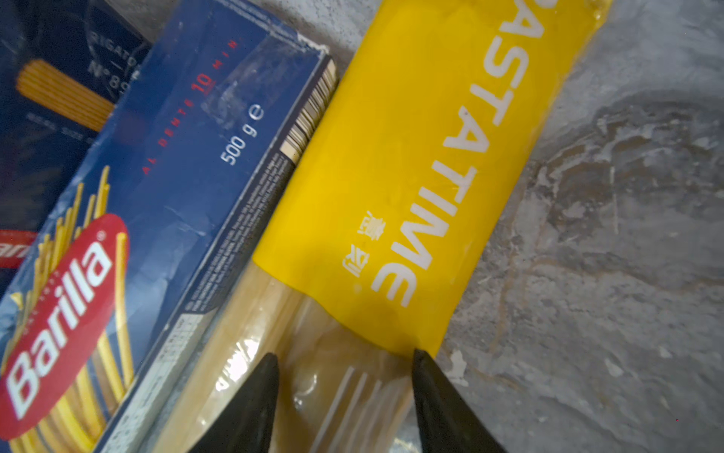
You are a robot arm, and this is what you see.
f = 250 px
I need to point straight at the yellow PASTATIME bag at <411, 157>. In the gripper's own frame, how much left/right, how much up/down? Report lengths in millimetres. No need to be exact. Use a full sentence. It's 22 mm right and 67 mm up in the gripper's frame.
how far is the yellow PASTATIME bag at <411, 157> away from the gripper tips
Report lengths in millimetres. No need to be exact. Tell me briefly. roughly 76 mm
